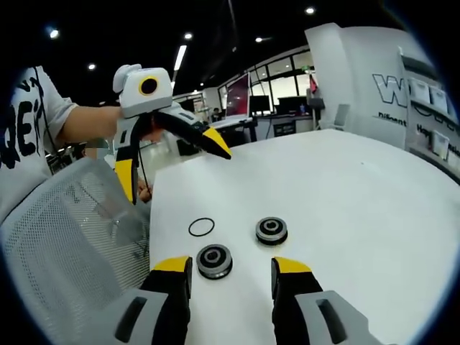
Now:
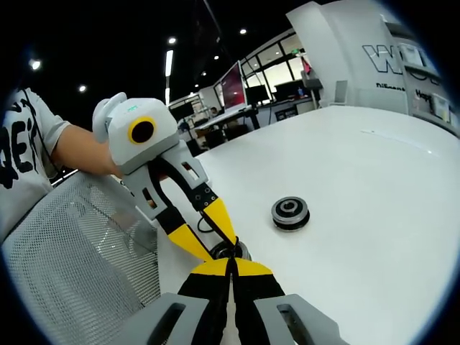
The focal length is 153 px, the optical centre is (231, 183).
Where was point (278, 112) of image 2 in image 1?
[277, 125]
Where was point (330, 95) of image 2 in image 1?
[330, 116]
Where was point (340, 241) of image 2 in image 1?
[311, 261]
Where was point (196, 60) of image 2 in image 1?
[207, 62]
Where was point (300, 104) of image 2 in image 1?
[299, 121]
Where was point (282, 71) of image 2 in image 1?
[289, 85]
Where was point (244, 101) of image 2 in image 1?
[246, 112]
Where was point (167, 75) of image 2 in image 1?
[176, 69]
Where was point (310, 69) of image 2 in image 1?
[316, 88]
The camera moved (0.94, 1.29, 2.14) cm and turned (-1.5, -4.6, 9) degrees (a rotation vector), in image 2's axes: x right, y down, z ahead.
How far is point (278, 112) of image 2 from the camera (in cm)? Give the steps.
In image 1: (277, 125)
Lens distortion: too large to triangulate
Depth ~ 191.3 cm
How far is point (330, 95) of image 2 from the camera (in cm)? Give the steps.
In image 1: (330, 116)
Lens distortion: too large to triangulate
Depth ~ 169.3 cm
